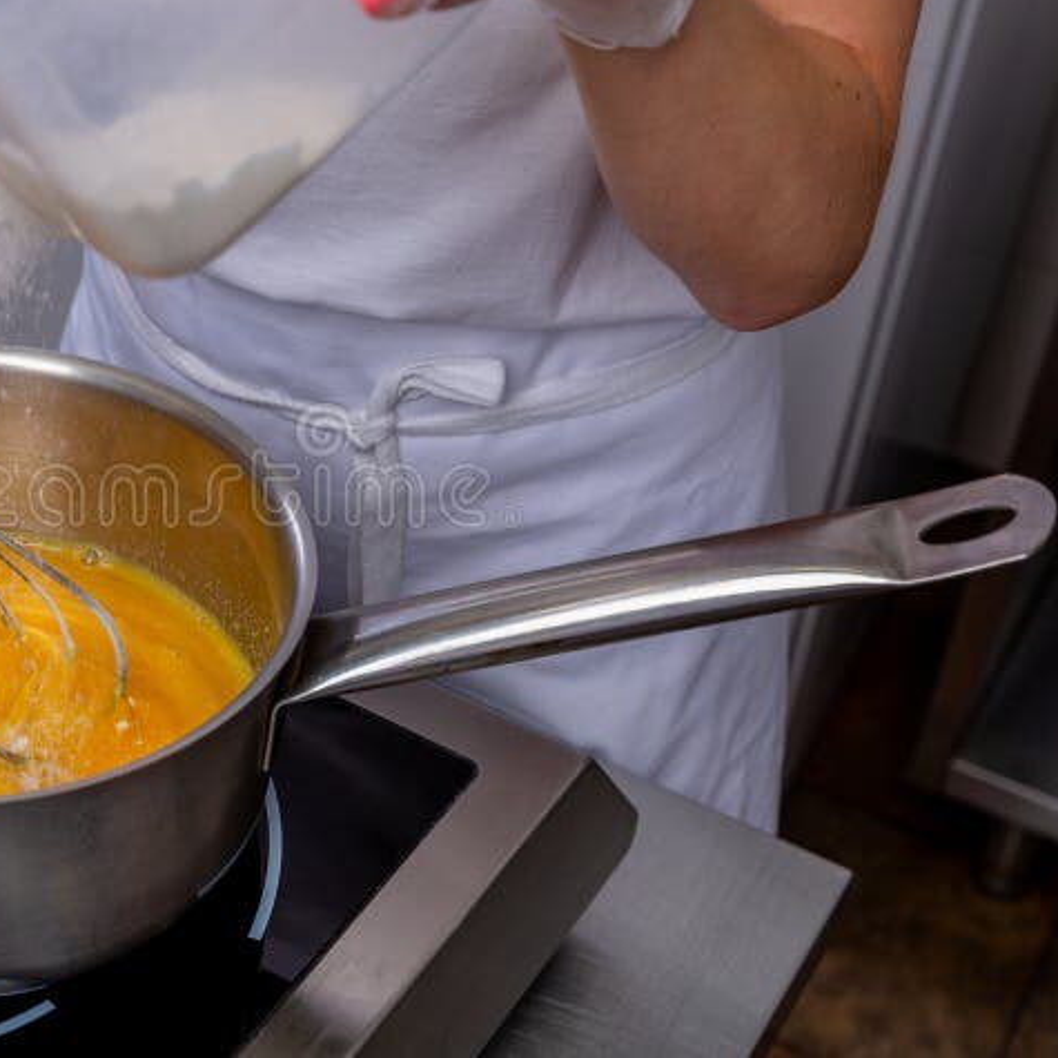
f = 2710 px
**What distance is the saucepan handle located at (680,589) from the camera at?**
26.3 inches

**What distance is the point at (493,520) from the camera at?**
37.0 inches

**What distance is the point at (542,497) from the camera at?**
36.9 inches

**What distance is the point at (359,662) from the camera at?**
27.4 inches

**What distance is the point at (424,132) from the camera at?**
34.7 inches

